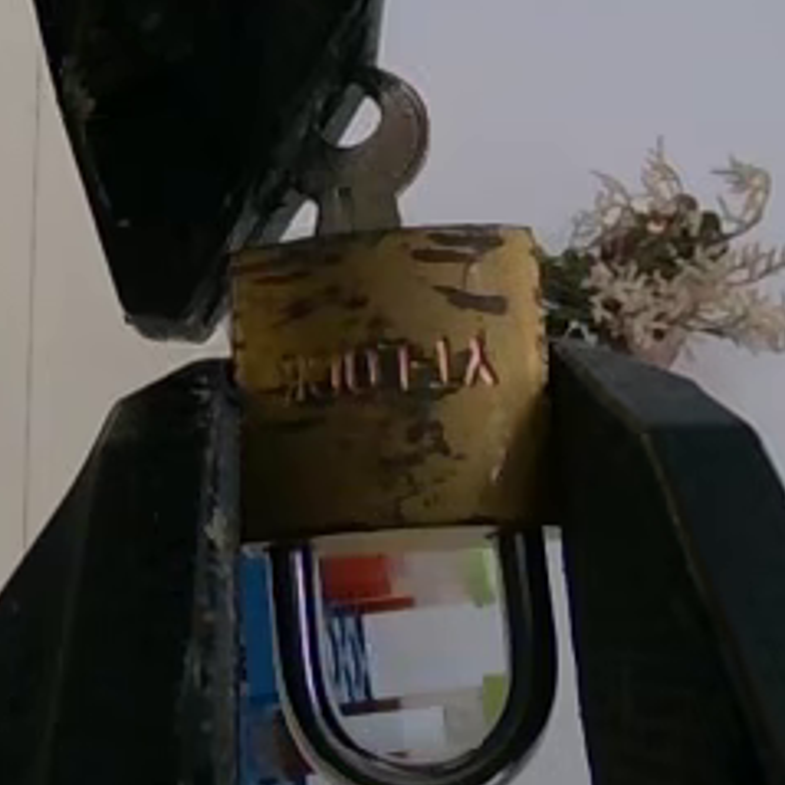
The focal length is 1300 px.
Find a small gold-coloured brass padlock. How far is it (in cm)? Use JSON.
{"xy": [392, 359], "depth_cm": 9.6}
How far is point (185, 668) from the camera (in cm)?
6.6
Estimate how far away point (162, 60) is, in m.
0.098
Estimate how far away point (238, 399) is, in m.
0.097
